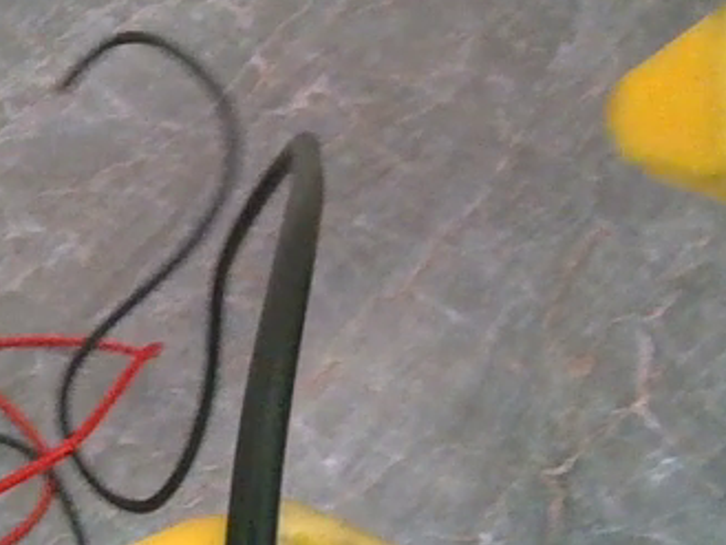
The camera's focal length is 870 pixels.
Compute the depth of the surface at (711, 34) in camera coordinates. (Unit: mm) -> Close to 163 mm.
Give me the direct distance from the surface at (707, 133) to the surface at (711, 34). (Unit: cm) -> 1.8 cm or so.
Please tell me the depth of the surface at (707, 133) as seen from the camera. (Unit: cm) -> Roughly 16.4 cm from the viewpoint.
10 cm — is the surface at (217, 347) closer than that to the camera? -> no
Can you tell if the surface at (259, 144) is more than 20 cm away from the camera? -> yes
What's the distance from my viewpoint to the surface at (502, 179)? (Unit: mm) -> It's roughly 389 mm from the lens.
